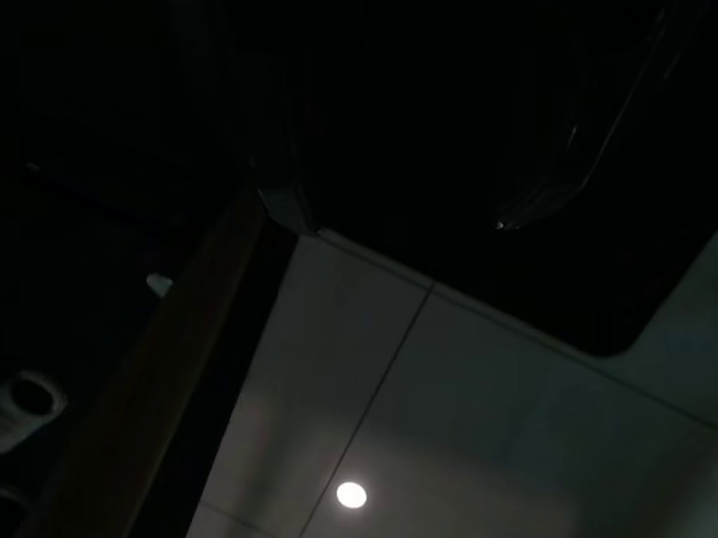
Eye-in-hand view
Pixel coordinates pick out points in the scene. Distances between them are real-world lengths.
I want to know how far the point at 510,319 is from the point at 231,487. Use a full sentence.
The Euclidean distance from the point at 510,319 to the point at 231,487 measures 0.571 m.
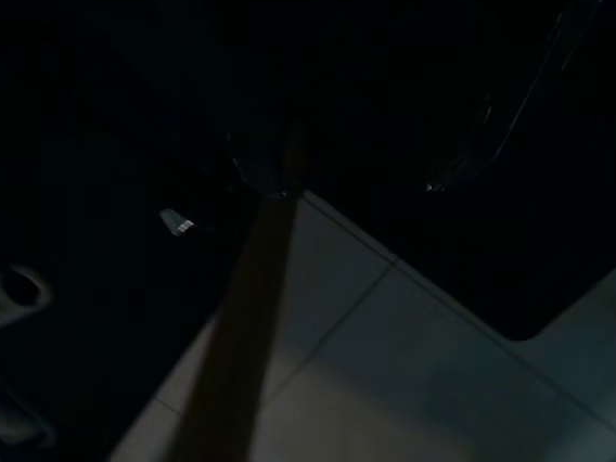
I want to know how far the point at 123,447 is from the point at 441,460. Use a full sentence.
The Euclidean distance from the point at 123,447 to the point at 441,460 measures 0.654 m.
